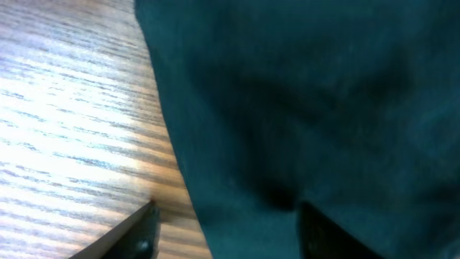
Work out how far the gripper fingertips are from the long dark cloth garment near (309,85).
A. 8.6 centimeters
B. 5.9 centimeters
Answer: B.
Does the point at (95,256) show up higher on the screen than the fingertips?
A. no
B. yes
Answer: A.
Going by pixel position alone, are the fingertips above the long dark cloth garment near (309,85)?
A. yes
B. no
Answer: B.
